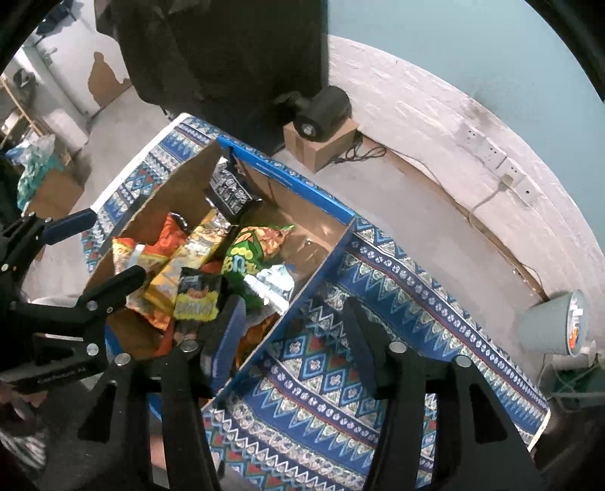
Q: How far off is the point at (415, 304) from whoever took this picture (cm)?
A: around 28.1 cm
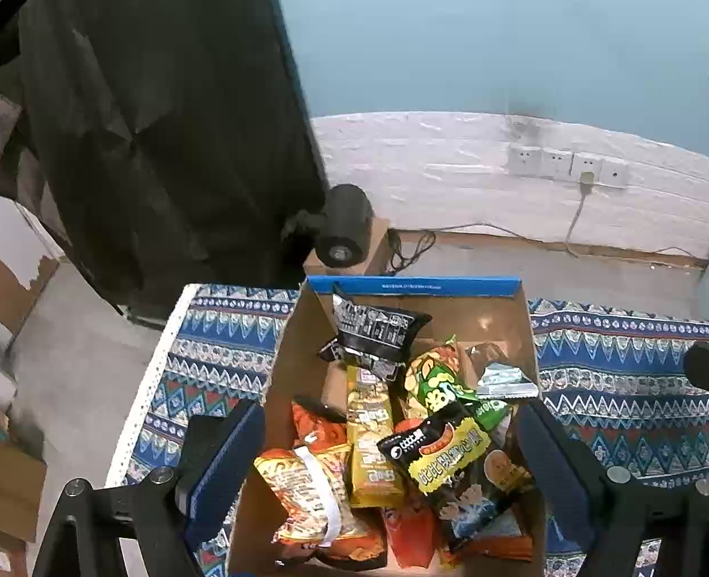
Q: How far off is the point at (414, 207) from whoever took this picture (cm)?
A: around 97.2 cm
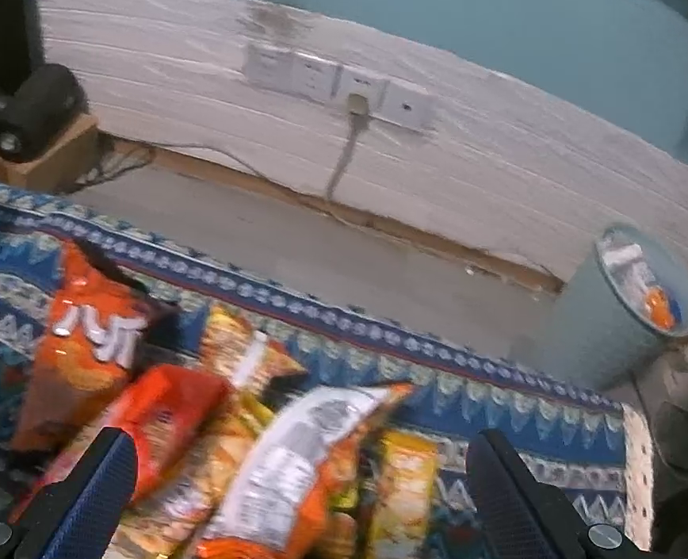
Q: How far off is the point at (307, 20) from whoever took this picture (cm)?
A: around 73.8 cm
